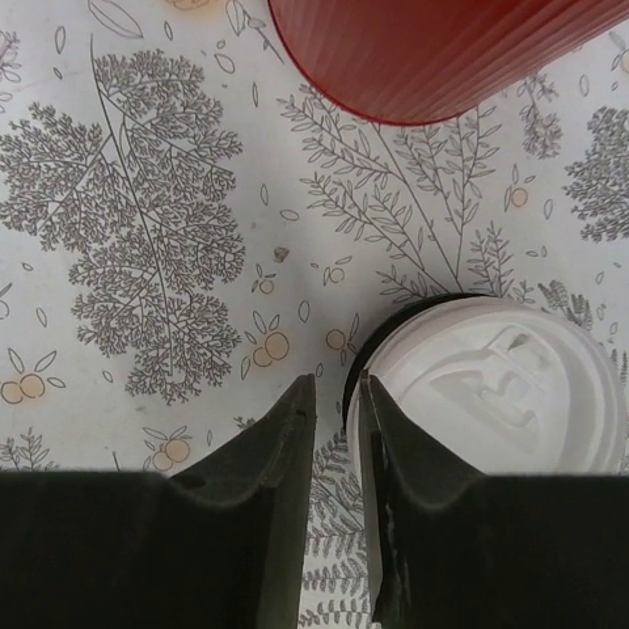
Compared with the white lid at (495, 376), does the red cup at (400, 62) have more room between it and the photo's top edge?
no
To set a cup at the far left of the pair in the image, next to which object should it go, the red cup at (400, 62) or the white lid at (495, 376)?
the red cup
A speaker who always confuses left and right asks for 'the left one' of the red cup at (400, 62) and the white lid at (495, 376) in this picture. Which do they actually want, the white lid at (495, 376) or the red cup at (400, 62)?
the white lid
